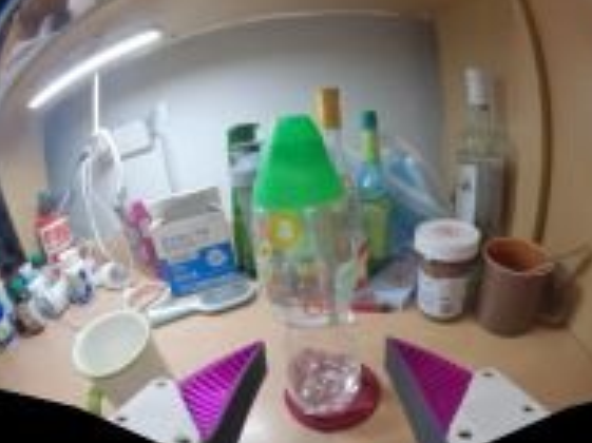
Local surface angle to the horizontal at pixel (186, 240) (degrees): 89
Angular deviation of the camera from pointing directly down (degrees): 71
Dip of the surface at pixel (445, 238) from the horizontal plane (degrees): 3
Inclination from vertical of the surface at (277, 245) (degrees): 9
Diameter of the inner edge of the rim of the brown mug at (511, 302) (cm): 9.4
